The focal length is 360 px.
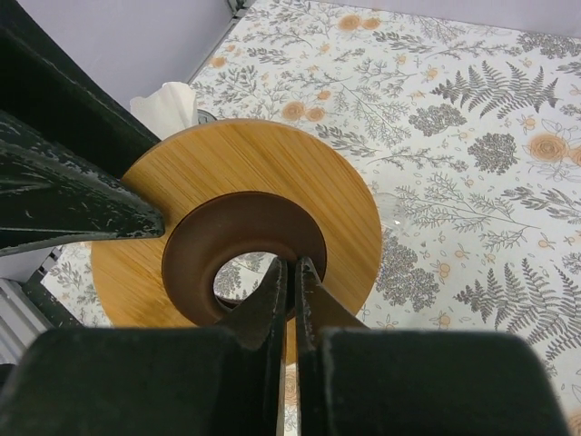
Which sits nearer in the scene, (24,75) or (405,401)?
(405,401)

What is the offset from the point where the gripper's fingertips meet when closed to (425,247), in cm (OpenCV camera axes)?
(16.2, 1.2, 28.4)

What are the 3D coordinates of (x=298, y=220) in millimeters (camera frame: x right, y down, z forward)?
(2, -1, 142)

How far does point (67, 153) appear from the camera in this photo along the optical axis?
10.3 cm

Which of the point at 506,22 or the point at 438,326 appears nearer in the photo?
the point at 438,326

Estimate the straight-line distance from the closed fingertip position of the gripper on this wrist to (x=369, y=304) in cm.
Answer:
30.2

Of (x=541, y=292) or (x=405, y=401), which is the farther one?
(x=541, y=292)

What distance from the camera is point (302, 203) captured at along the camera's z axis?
0.462 feet

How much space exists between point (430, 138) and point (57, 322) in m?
0.648

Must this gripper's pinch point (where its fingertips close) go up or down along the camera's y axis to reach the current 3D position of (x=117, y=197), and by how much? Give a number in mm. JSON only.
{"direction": "up", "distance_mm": 27}

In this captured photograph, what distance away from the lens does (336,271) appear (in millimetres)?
157

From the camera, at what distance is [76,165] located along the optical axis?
0.103 m

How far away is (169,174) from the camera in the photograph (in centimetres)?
12.6

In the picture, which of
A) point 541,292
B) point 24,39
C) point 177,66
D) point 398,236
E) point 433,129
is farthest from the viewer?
point 177,66

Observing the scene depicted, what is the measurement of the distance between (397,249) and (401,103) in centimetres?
22.9

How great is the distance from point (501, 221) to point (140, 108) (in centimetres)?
41.2

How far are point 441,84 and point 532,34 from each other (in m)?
0.143

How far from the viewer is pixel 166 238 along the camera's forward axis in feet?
0.443

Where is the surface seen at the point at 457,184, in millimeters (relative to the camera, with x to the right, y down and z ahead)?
(209, -47, 451)

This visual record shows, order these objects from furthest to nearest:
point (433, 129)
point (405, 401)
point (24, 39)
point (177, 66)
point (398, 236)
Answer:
point (177, 66) → point (433, 129) → point (398, 236) → point (24, 39) → point (405, 401)

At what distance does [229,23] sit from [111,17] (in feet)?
0.844

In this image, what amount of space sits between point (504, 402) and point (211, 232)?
0.381ft

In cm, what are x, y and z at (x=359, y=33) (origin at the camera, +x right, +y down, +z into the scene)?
(11.4, -32.6, 60.9)

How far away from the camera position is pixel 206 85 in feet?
2.218

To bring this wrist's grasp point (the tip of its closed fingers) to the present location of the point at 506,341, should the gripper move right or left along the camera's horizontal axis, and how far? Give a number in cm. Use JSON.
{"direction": "right", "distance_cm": 2.1}

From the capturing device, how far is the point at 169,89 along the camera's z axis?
13.03 inches

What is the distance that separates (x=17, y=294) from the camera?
61.4 centimetres
